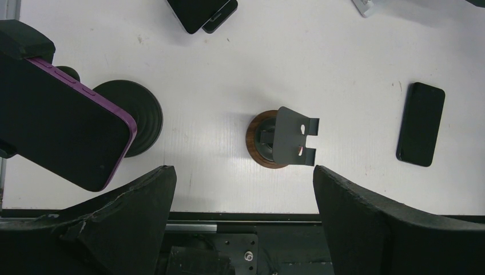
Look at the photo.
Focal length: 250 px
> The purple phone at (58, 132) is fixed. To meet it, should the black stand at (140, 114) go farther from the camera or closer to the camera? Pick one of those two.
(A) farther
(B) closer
(B) closer
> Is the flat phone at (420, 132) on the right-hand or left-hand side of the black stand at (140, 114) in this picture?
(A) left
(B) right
(B) right
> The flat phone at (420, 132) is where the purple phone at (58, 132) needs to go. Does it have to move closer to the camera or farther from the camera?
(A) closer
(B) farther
(B) farther
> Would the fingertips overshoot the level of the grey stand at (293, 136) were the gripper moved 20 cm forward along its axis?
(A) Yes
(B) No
(A) Yes
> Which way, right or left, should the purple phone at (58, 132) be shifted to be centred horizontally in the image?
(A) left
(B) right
(B) right
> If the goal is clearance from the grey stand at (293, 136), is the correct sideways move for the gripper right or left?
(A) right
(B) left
(B) left
